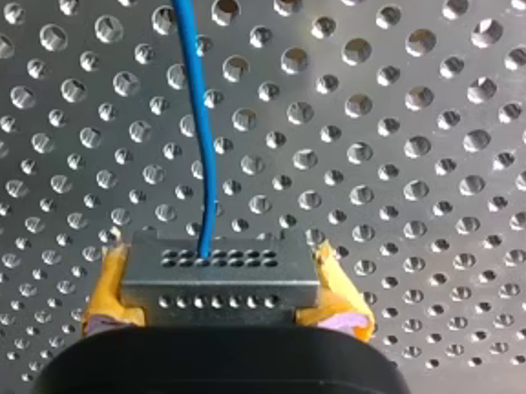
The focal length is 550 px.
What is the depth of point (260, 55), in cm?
18.6
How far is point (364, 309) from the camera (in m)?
0.116
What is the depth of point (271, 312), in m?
0.116
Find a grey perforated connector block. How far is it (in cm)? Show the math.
Pixel: (247, 287)
Endpoints: (123, 279), (316, 279)
Apparent size = 316 - 123 = 193 px
Physical size: about 4.0 cm
Depth = focal length * physical size / apparent size = 550 * 4.0 / 193 = 11.4 cm
